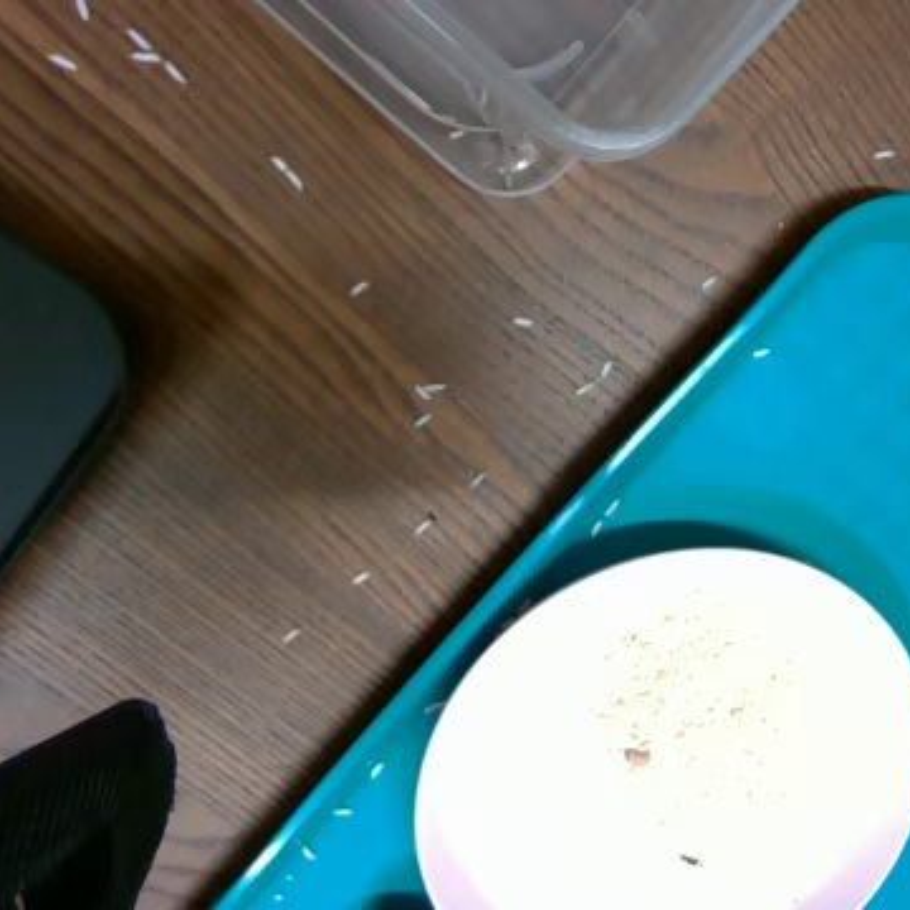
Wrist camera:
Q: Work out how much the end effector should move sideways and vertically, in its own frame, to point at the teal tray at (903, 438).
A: Right by 12.1 cm and down by 5.1 cm.
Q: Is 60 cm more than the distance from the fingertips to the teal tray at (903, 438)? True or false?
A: True.
